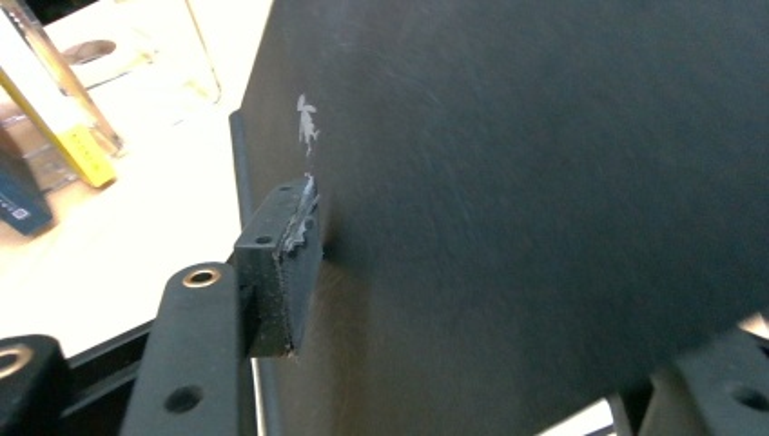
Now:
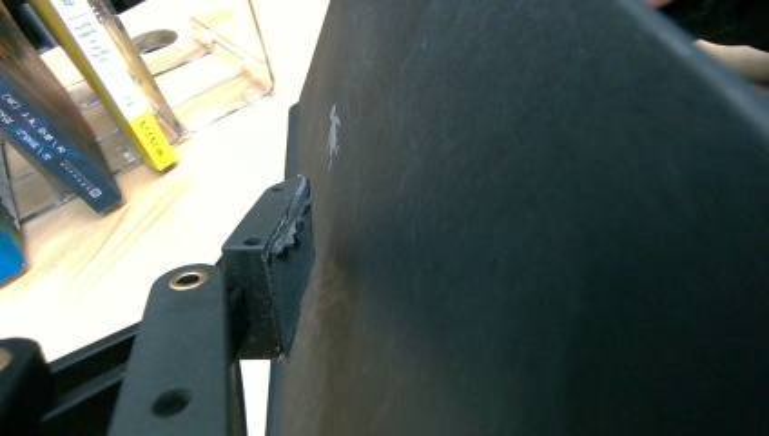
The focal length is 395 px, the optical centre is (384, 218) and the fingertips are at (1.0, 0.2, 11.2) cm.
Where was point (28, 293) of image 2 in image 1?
out of view
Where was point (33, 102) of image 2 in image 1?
out of view
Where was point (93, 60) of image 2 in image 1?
[13, 73]
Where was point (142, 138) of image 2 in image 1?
[74, 153]
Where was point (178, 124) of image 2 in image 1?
[117, 137]
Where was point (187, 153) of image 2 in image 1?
[128, 167]
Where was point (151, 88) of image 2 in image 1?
[85, 101]
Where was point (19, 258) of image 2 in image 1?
out of view
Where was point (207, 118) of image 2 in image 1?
[151, 130]
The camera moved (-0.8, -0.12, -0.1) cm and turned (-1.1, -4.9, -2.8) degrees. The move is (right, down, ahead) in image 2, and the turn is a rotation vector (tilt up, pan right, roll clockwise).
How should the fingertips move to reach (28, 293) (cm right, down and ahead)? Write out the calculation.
Same point in image 1: out of view, so can't triangulate
Depth by eye ≈ 20.6 cm
Right of the camera ≈ -18.8 cm
Down from the camera ≈ 3.9 cm
Offset = (right, down, depth) − fingertips = (-18.8, 3.9, 20.6) − (1.0, 0.2, 11.2) = (-19.8, 3.7, 9.4) cm
Would the fingertips close on that exact spot? no
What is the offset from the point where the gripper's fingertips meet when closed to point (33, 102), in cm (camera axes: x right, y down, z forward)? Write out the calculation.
Same point in image 1: out of view, so can't triangulate
Depth by eye ≈ 19.1 cm
Right of the camera ≈ -17.2 cm
Down from the camera ≈ -5.7 cm
Offset = (right, down, depth) − fingertips = (-17.2, -5.7, 19.1) − (1.0, 0.2, 11.2) = (-18.2, -5.9, 7.9) cm
Would the fingertips close on that exact spot? no
